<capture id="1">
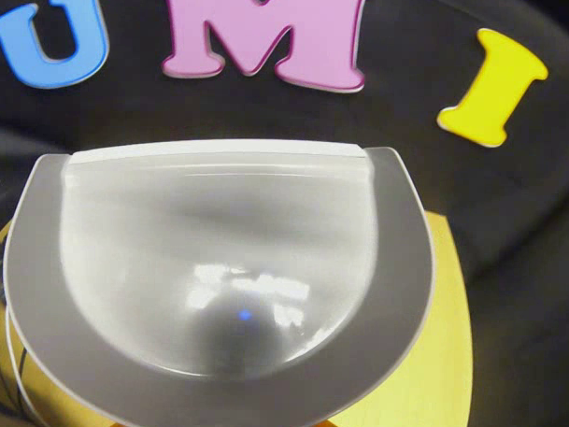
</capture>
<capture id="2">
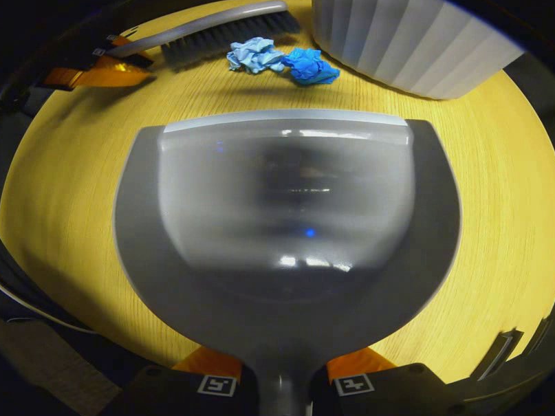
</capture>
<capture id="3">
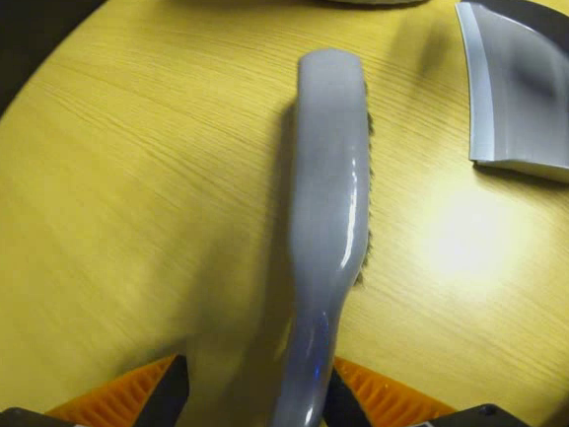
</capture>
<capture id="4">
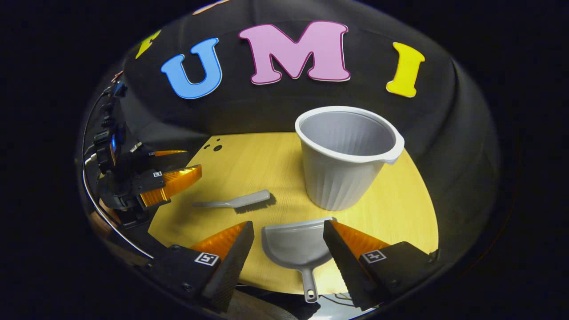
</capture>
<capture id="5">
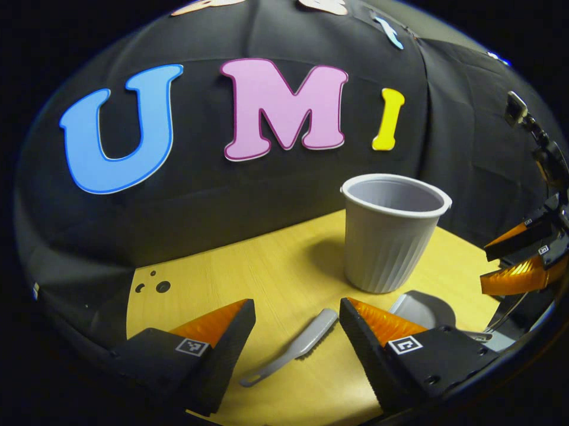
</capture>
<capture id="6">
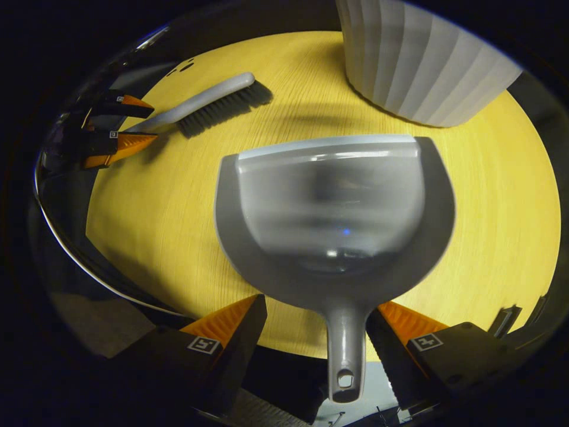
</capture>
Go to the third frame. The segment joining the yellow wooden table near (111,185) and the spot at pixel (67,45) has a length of 11 in.
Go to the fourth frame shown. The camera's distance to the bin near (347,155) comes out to 8 in.
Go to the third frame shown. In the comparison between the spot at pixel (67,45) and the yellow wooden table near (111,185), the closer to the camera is the yellow wooden table near (111,185).
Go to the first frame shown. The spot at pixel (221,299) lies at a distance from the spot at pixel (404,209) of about 5 in.
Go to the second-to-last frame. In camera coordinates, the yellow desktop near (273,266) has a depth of 21 in.
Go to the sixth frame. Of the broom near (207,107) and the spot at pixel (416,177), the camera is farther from the broom near (207,107).
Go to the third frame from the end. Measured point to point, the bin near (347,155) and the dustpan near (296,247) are 12 in apart.
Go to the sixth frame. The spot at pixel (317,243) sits 6 in from the camera.
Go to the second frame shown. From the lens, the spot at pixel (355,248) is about 6 in away.
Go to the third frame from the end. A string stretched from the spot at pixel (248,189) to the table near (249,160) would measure 7 in.
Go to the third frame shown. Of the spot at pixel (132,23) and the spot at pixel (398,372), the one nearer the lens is the spot at pixel (398,372).
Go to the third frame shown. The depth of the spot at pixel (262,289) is 6 in.
